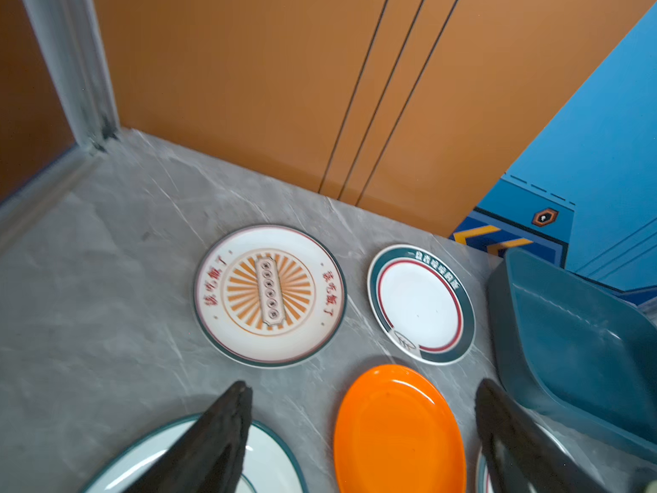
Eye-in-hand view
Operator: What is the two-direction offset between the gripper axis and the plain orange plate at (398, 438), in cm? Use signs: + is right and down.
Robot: (4.0, 24.5)
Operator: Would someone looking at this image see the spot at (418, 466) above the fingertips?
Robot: no
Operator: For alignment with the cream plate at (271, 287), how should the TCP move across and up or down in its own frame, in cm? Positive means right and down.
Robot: (-11.4, 13.0)
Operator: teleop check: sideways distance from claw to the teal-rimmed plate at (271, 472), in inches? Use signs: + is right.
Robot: -3.1
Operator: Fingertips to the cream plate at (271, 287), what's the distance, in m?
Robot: 0.290
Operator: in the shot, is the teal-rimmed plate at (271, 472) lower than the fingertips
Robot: yes
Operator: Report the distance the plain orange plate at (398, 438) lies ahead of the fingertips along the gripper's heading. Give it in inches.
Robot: 5.0
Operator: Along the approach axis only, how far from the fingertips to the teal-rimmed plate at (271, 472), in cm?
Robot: 7.5
